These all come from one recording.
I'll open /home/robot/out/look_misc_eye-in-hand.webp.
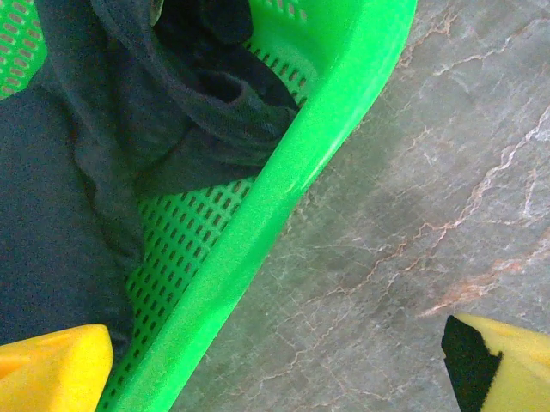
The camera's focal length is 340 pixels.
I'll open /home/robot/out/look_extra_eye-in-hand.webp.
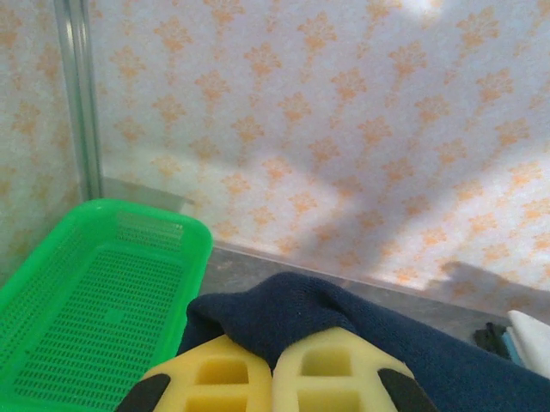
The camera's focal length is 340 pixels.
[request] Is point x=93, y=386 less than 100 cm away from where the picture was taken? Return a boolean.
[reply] true
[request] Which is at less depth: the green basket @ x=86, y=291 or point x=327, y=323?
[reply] point x=327, y=323
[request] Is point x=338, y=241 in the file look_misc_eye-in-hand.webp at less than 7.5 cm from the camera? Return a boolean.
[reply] false
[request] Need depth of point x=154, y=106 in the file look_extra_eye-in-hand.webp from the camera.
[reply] 59.6 cm
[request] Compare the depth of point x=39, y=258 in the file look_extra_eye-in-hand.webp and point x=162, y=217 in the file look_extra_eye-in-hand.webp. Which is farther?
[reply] point x=162, y=217 in the file look_extra_eye-in-hand.webp
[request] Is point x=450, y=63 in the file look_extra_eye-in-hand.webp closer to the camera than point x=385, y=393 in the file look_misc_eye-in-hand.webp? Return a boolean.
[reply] false
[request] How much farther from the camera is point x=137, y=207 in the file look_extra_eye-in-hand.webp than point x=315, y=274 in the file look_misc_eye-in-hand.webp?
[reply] 46.8 cm
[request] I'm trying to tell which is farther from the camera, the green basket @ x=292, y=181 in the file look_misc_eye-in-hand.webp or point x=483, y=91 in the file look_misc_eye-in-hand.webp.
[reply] point x=483, y=91 in the file look_misc_eye-in-hand.webp
